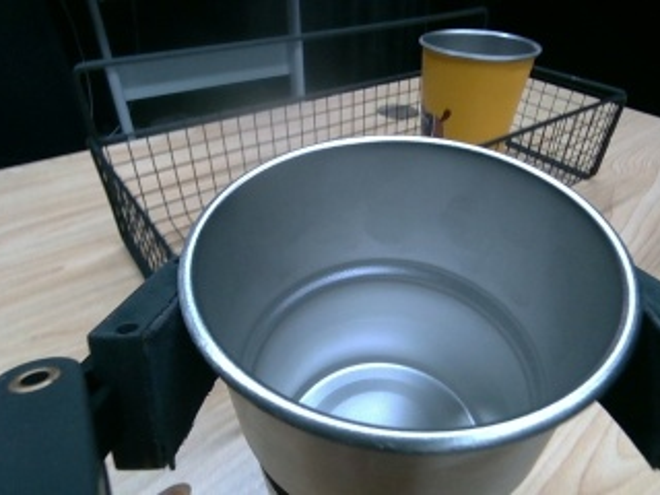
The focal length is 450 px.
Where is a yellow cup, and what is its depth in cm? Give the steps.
Location: (479, 60)
Opposite edges: (421, 86), (522, 86)
Span in pixels = 522 - 421 = 101 px
Real span ~ 6.9 cm
Distance = focal length * real span / span in pixels = 450 * 6.9 / 101 = 30.7 cm
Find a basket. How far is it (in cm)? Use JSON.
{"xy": [203, 149], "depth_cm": 43.3}
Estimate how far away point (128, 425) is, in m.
0.067
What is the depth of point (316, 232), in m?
0.102
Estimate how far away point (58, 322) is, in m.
0.254
